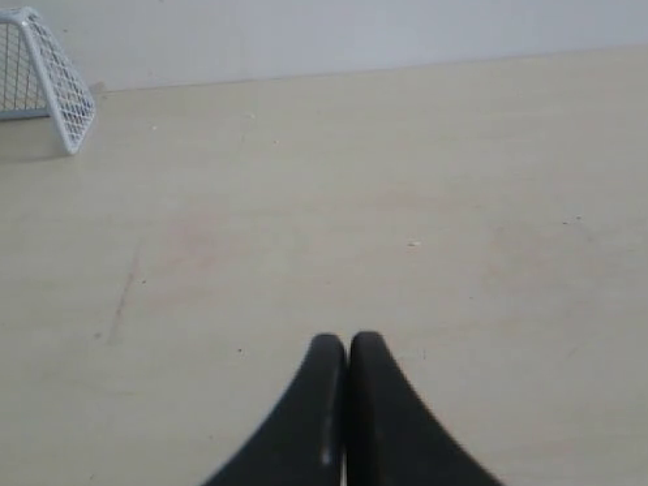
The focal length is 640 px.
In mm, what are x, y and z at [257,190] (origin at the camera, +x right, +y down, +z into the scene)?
(-52, -41, 501)

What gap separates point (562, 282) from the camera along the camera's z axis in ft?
1.246

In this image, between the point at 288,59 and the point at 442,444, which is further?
the point at 288,59

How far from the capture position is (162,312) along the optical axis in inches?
15.56

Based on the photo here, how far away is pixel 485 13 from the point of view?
24.99 inches

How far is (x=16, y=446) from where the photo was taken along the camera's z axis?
32.5 centimetres

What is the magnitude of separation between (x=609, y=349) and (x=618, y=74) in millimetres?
370

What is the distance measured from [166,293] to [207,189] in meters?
0.124

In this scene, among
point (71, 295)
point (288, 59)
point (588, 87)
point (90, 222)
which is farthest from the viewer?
point (288, 59)

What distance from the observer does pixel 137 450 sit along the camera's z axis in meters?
0.316

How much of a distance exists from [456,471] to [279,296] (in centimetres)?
32.4

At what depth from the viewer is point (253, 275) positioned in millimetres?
415

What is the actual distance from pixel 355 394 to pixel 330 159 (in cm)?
44.3

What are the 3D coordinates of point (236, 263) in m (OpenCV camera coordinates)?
(-0.057, 0.014, 0.426)

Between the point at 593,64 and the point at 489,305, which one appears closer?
the point at 489,305

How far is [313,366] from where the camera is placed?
0.338ft

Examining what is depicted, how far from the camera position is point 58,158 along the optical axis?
0.574 meters

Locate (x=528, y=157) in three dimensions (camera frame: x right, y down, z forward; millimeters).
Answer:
(161, -68, 499)

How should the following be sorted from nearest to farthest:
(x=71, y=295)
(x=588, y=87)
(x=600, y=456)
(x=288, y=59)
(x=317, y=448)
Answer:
1. (x=317, y=448)
2. (x=600, y=456)
3. (x=71, y=295)
4. (x=588, y=87)
5. (x=288, y=59)

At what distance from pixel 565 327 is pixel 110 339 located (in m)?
0.256

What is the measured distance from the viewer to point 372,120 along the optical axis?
1.898 ft

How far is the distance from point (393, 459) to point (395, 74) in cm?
61.8

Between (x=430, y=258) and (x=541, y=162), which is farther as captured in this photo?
(x=541, y=162)
